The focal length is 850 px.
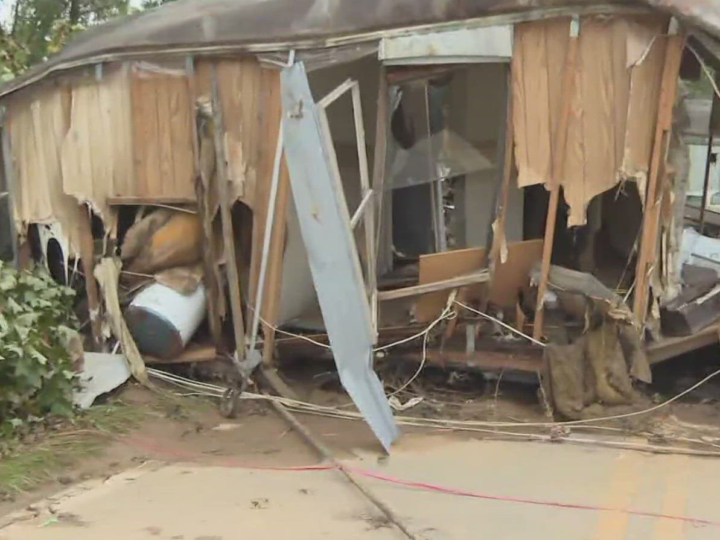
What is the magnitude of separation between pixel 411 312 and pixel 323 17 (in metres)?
2.41

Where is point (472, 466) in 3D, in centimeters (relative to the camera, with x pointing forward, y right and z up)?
(532, 70, -122)

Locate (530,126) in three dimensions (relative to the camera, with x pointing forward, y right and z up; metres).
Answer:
(6.07, 1.23, 1.03)

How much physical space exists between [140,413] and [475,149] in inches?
136

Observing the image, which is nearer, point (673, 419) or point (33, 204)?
point (673, 419)

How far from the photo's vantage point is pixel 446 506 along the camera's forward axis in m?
4.68

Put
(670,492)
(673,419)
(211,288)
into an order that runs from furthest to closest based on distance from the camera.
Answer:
(211,288) → (673,419) → (670,492)

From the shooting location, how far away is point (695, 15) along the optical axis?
541 cm

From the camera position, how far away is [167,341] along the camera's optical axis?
22.9 feet

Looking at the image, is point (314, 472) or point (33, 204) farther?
point (33, 204)

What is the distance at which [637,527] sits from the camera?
171 inches

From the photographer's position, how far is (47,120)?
7428 mm

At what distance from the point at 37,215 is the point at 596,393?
16.6 ft

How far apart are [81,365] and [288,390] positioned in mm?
1621

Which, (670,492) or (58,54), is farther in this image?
(58,54)

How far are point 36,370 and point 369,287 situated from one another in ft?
8.12

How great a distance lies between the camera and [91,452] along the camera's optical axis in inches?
222

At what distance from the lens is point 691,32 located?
18.2ft

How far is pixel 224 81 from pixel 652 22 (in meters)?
3.22

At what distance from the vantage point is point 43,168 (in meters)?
7.52

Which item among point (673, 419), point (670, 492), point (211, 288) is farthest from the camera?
point (211, 288)

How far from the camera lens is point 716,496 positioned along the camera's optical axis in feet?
15.4

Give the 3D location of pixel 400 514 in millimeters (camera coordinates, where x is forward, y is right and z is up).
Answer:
(4590, 217, -1316)
